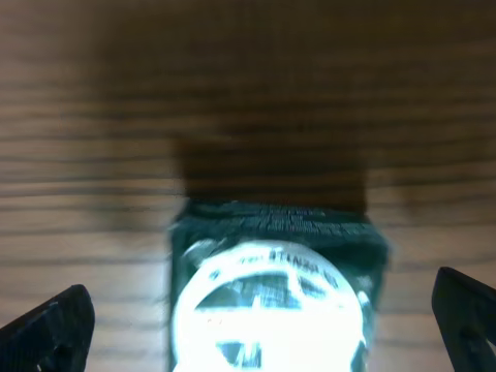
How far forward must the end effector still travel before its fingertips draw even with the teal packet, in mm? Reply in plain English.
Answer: The approach-axis offset between the TCP and the teal packet is 6 mm.
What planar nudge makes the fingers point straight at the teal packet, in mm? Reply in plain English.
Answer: For the TCP to aim directly at the teal packet, the required in-plane correction is 7 mm right and 10 mm up.
